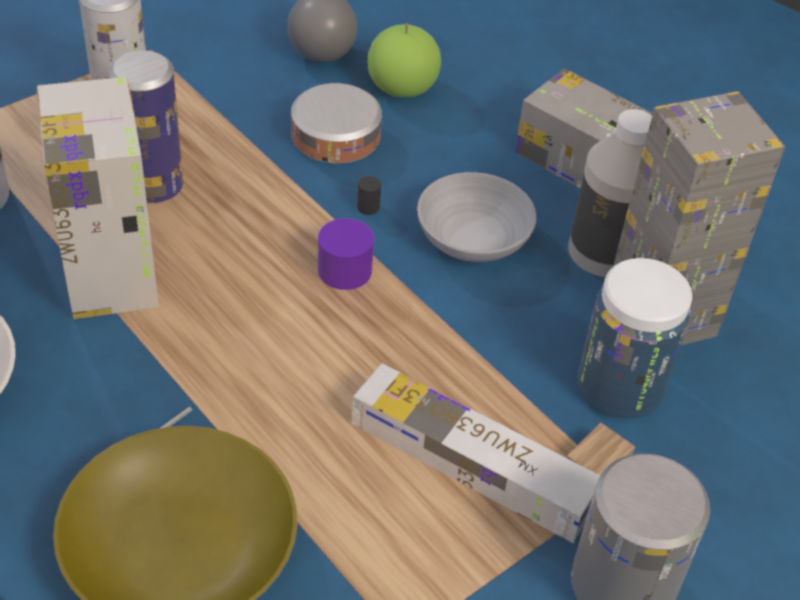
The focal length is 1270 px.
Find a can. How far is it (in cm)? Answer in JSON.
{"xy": [154, 121], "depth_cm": 106.9}
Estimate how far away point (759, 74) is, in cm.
132.9
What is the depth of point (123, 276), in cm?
101.9
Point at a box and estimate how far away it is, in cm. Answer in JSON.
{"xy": [98, 195], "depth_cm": 95.2}
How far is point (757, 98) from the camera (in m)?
1.301
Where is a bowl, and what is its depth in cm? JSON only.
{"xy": [476, 216], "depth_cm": 114.8}
